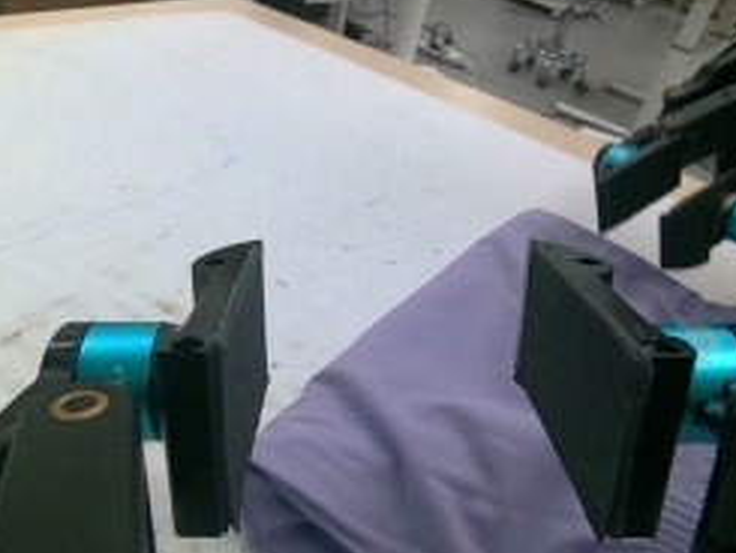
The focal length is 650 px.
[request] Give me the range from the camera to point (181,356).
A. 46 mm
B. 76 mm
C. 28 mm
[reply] B. 76 mm
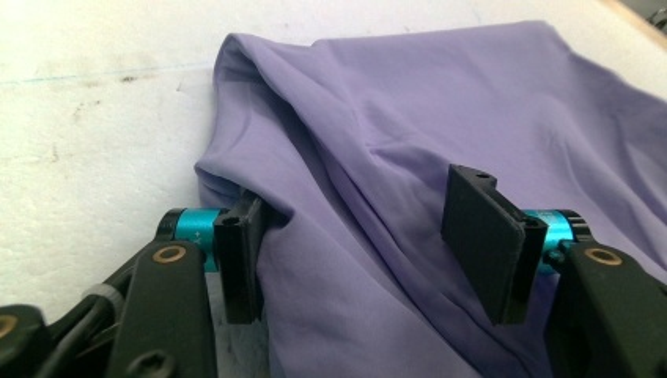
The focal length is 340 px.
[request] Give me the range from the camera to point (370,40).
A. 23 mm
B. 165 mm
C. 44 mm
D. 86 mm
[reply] B. 165 mm
